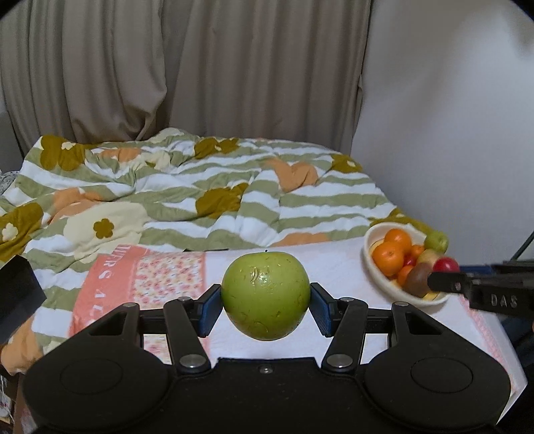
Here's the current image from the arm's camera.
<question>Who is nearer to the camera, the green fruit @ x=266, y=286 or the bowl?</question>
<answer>the green fruit</answer>
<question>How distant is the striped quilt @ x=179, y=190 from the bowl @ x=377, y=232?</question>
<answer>65 centimetres</answer>
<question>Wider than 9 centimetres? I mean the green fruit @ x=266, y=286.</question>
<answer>no</answer>
